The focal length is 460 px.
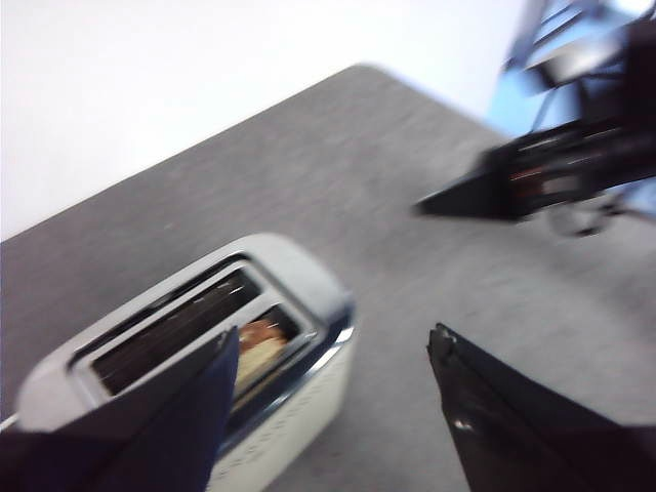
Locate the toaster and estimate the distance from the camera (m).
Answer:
(297,298), 0.406 m

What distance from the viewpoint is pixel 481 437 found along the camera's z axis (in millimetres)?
99

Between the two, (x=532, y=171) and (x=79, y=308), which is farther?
(x=79, y=308)

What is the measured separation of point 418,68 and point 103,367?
3.743ft

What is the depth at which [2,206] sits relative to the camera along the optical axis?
618mm

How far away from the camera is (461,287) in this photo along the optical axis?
0.649 meters

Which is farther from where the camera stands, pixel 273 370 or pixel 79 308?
pixel 79 308

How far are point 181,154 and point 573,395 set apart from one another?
681mm

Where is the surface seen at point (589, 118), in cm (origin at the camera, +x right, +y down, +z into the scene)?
(15.4, -7.8, 28.3)

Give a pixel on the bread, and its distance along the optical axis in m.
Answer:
(257,349), 0.370 m

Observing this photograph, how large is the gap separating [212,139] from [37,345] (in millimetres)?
433

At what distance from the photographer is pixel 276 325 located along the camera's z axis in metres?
0.399

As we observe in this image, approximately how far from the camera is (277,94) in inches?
35.58

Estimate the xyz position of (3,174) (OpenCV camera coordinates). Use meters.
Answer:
(-0.423, -0.092, 0.595)

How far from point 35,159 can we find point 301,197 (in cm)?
36.8

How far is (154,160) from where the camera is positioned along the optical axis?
0.766 metres

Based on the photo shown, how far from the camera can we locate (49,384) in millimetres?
341

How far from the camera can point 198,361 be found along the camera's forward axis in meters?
0.105

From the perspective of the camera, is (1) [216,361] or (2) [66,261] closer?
(1) [216,361]
